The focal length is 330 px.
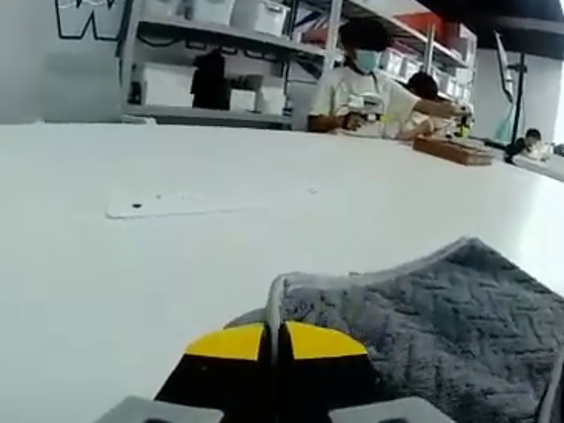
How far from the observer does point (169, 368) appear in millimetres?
131

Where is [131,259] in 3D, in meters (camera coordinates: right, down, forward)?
(-0.105, 0.035, 0.209)

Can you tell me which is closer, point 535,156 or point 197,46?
point 197,46

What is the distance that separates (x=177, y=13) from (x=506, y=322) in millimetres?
2264

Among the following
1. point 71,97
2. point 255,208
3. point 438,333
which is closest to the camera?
point 438,333

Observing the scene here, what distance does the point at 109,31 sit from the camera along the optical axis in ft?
6.188

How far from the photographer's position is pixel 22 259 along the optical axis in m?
0.169

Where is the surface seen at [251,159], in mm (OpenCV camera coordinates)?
(-55, -93, 573)

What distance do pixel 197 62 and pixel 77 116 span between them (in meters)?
1.154

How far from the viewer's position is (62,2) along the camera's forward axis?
5.119ft

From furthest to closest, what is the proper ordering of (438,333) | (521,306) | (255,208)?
1. (255,208)
2. (521,306)
3. (438,333)

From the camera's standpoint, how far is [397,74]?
2892 mm

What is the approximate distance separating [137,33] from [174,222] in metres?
2.386

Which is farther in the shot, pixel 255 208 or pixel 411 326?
pixel 255 208

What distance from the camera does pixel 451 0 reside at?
3344mm

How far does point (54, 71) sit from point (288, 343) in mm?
1758

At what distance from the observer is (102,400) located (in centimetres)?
10.2

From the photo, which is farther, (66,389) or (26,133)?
(26,133)

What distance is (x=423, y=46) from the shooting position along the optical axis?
3228mm

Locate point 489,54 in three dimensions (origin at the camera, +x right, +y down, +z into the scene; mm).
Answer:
(3878, -2756, 4568)

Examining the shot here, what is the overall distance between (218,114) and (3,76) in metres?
1.663

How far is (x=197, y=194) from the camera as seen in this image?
35.4 centimetres

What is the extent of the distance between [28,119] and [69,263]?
7.912ft
